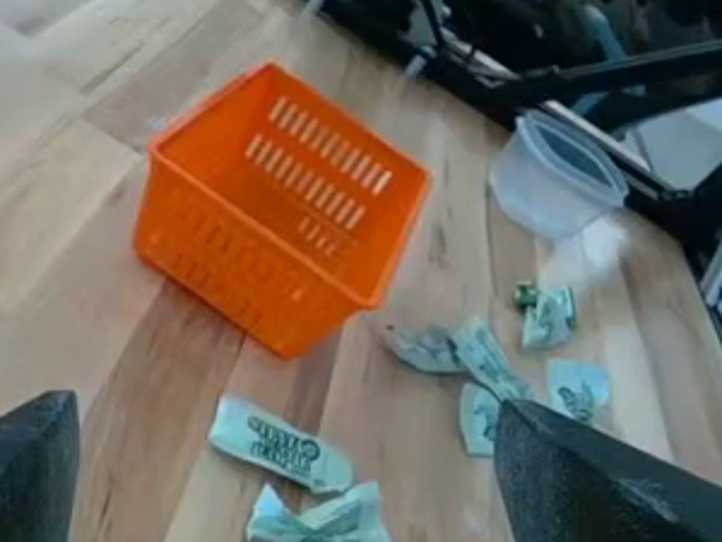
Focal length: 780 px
camera-to-point <294, 275> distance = 13 inches
depth reading for point <176, 44> = 20 inches
depth at point <20, 116> = 14 inches
point <482, 6> depth value = 69 inches
point <176, 44> distance from point <696, 405> = 17 inches
point <294, 275> to point <364, 49> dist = 17 inches
